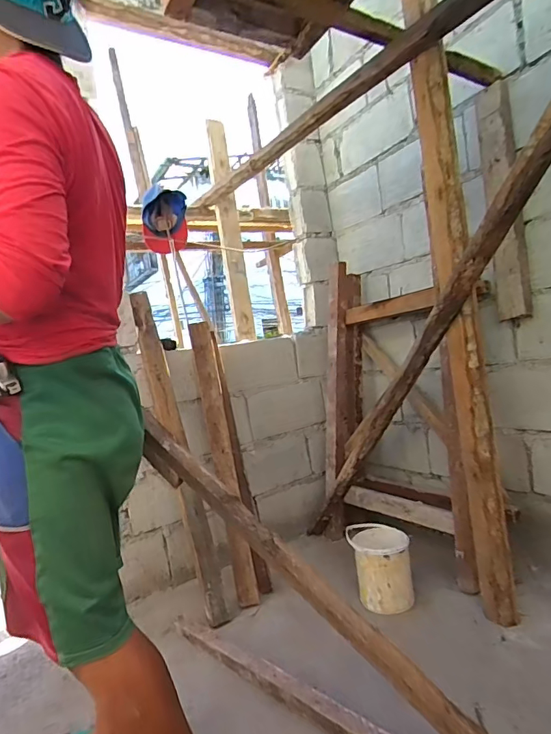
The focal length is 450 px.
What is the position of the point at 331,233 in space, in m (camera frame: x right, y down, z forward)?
(0.268, -0.631, 2.177)

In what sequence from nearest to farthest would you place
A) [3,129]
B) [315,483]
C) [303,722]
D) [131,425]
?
[3,129] → [131,425] → [303,722] → [315,483]

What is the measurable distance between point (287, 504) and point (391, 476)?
0.512 meters

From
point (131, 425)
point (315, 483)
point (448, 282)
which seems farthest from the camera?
point (315, 483)

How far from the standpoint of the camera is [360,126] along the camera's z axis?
198.8 cm

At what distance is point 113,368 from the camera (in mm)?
758

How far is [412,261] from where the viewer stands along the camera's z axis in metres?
1.827

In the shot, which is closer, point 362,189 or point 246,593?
point 246,593

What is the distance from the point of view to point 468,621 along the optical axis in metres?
1.284

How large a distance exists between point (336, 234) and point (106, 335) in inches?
64.24

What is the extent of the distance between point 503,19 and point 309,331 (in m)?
1.286

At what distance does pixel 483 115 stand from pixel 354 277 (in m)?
0.715

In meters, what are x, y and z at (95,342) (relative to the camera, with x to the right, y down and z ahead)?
(-0.289, -0.036, 0.714)

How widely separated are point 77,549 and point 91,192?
1.766 ft

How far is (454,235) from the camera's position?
116.9 centimetres

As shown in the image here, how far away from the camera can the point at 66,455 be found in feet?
2.157

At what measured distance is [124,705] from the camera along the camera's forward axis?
685 mm

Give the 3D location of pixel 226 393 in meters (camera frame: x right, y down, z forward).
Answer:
(-0.186, 0.107, 1.692)

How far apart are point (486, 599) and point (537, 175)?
1114mm

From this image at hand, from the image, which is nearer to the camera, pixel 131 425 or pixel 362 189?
pixel 131 425

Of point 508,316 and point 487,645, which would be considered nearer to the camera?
point 487,645

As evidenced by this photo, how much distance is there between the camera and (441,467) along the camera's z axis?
183.0cm

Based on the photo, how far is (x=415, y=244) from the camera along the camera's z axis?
1.786 m
